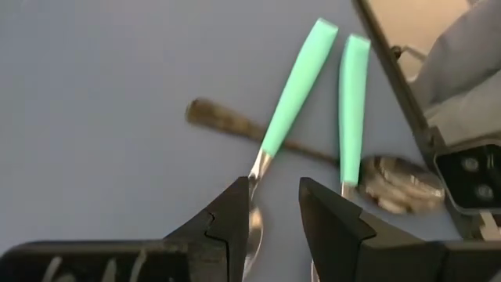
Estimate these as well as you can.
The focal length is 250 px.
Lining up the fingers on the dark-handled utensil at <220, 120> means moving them 3.1 centimetres left and 1.4 centimetres up.
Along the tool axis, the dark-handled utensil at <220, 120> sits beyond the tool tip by 6.0 centimetres.
